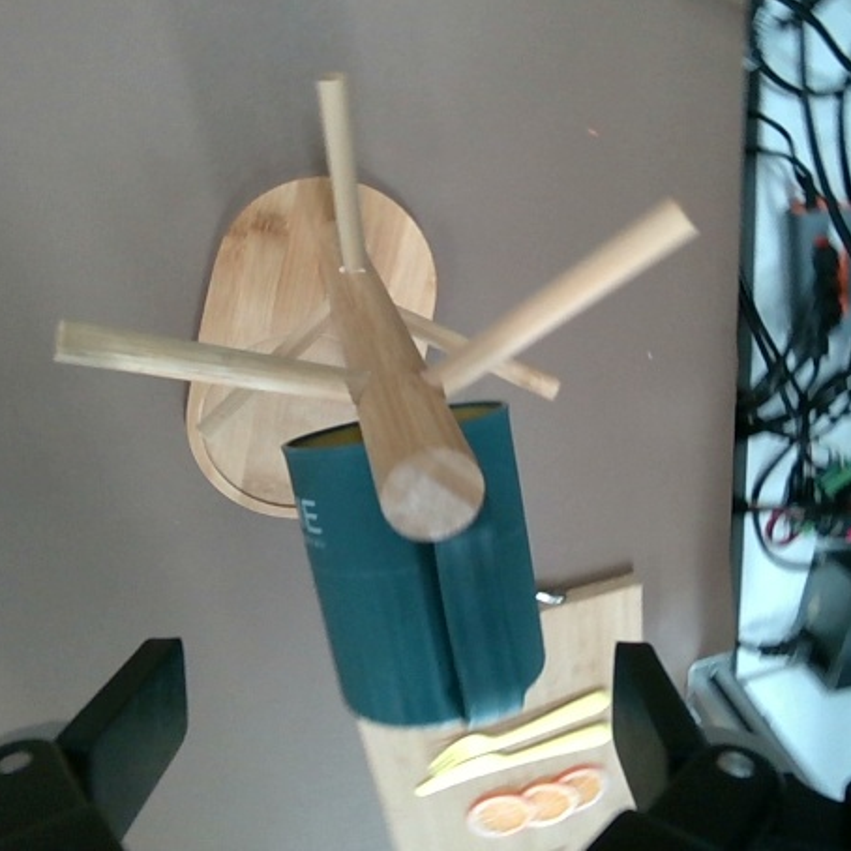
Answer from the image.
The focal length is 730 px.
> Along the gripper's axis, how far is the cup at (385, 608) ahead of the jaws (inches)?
2.3 in
